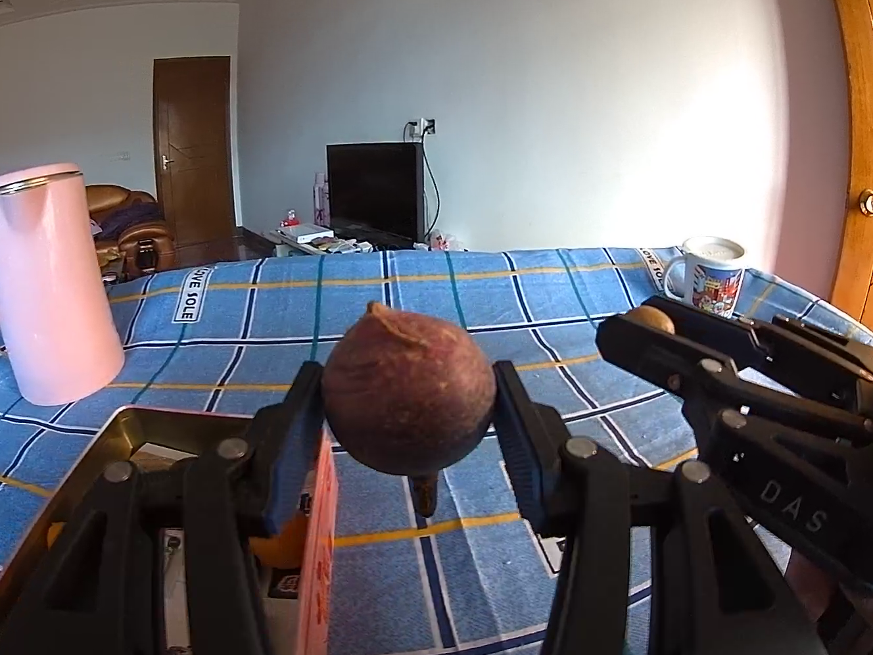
> Wider than 2.9 cm? I mean the round purple-brown fruit at (409, 387).
Yes
